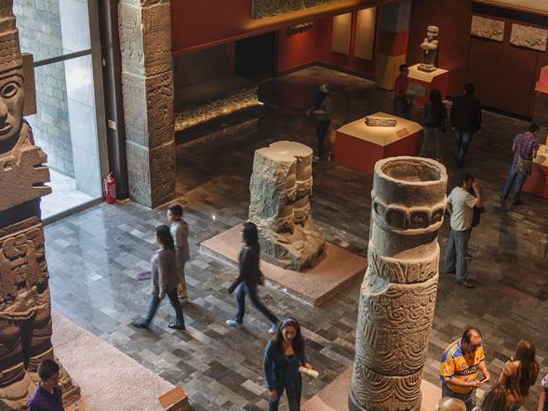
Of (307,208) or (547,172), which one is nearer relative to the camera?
(307,208)

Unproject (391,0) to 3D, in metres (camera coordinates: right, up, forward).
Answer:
(2.40, 4.18, 15.86)

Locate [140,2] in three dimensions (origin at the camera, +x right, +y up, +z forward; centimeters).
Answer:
(-177, 270, 1044)

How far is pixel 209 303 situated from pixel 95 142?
3.41m

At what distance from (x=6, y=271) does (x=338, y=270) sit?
4.59m

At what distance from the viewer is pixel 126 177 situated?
1179cm

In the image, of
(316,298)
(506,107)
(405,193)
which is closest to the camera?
(405,193)

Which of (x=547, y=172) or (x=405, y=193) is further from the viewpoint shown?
(x=547, y=172)

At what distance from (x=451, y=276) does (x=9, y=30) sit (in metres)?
6.32

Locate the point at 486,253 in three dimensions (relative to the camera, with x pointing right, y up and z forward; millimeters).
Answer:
(2951, -668, 10660)

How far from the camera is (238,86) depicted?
1616 centimetres

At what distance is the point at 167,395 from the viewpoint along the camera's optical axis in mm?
7428

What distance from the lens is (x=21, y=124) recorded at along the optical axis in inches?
255

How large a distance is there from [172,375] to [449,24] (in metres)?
10.8

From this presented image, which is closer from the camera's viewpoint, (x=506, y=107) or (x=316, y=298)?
(x=316, y=298)

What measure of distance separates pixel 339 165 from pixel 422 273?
22.4ft

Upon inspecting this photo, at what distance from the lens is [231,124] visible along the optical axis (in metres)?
14.5

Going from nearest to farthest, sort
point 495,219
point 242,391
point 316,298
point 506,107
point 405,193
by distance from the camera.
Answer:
point 405,193 < point 242,391 < point 316,298 < point 495,219 < point 506,107

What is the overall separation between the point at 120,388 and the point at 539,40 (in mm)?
10962

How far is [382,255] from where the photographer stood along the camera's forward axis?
669 centimetres

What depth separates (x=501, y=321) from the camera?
30.1ft

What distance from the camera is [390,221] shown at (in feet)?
21.3

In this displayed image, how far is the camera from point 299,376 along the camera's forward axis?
22.3 ft
